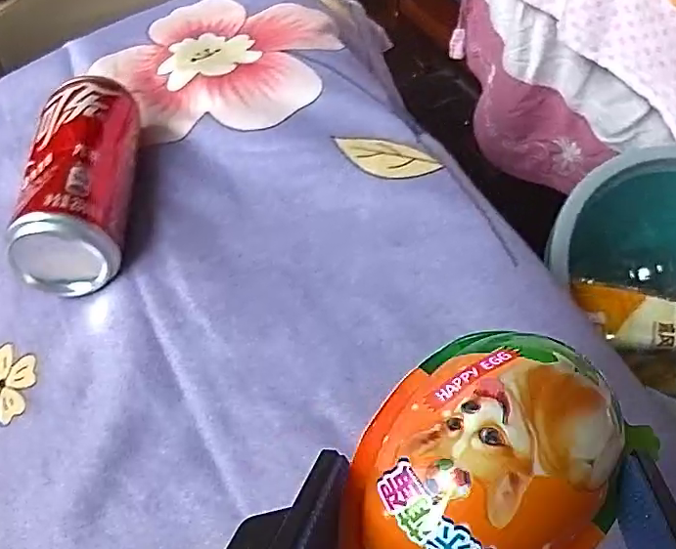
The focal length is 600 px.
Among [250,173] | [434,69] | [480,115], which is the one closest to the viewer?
[250,173]

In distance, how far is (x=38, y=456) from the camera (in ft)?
0.733

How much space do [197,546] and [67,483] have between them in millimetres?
63

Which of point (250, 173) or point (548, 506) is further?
point (250, 173)

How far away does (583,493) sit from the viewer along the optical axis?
0.092 m

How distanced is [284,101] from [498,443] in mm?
254

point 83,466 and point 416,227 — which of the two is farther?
point 416,227

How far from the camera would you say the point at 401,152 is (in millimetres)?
287

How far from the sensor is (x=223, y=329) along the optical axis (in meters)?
0.245

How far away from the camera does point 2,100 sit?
1.180ft

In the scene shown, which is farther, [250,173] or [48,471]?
[250,173]

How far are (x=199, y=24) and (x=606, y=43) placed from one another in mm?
351

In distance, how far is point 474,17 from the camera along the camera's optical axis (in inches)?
26.60

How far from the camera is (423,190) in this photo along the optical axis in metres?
0.273

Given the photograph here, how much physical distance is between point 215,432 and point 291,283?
7.0cm

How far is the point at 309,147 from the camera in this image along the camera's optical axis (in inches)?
11.42

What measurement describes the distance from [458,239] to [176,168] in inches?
5.64

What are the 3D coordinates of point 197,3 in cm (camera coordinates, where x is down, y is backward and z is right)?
(-19.2, -39.4, -10.9)

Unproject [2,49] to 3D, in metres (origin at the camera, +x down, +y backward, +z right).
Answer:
(-0.385, -0.873, -0.601)

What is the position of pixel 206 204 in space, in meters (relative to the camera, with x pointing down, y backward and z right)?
(-0.033, -0.279, -0.063)

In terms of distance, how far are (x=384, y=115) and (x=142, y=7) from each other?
0.861 metres

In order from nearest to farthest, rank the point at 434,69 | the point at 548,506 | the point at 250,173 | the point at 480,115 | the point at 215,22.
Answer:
the point at 548,506
the point at 250,173
the point at 215,22
the point at 480,115
the point at 434,69

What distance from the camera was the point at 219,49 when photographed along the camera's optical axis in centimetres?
35.2
